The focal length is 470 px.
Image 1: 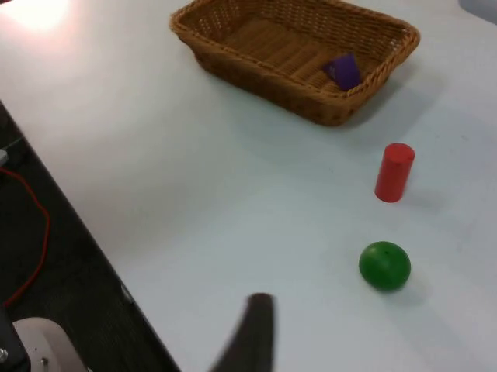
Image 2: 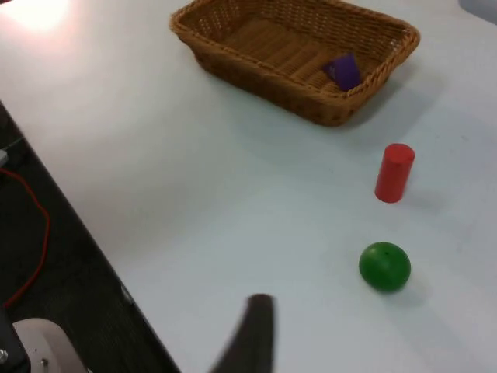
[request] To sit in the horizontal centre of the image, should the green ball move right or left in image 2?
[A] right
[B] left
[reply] B
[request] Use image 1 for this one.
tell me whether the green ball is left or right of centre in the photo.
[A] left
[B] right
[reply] B
